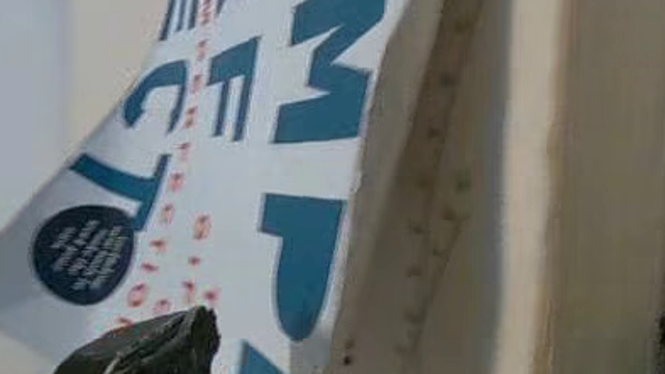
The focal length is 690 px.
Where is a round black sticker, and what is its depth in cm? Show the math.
Pixel: (83, 244)
Endpoints: (83, 205), (83, 303)
Apparent span = 303 - 205 = 98 px
Actual span: about 3.1 cm
Distance from the camera = focal length * actual span / apparent span = 690 * 3.1 / 98 = 21.8 cm
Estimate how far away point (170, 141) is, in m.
0.211
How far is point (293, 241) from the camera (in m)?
0.126
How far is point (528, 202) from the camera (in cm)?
9.1
